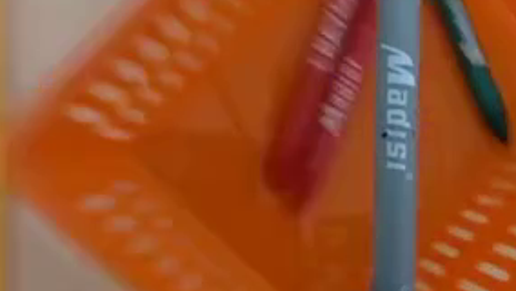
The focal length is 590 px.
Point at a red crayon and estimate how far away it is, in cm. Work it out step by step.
Pixel: (300, 155)
Edge pixels: (308, 51), (361, 70)
Size in the image = sqrt((361 - 308)^2 + (70 - 51)^2) = 56 px
Real size: about 1.7 cm
Depth = focal length * real size / size in the image = 590 * 1.7 / 56 = 17.9 cm
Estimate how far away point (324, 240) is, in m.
0.19
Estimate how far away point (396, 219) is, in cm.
10.6
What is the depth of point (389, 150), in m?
0.11
